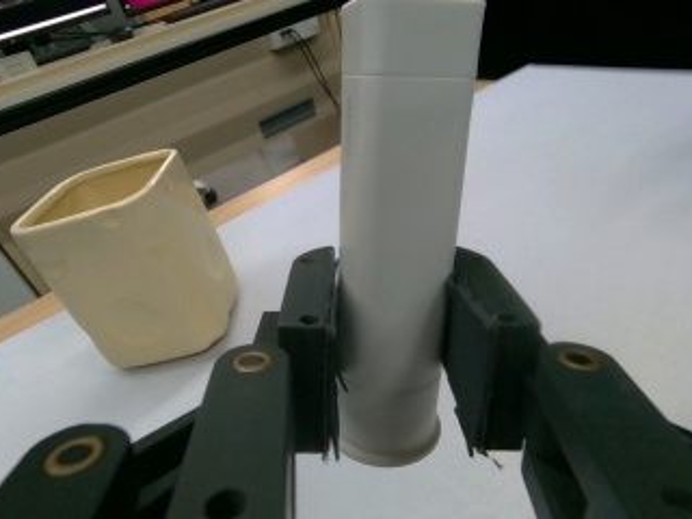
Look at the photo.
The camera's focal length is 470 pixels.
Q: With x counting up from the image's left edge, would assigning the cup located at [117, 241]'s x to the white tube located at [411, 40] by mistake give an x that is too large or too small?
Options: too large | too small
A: too small
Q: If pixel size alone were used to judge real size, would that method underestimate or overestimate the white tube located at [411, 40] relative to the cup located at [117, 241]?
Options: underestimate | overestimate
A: overestimate
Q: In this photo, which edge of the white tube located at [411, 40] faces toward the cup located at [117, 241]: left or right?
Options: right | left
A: left
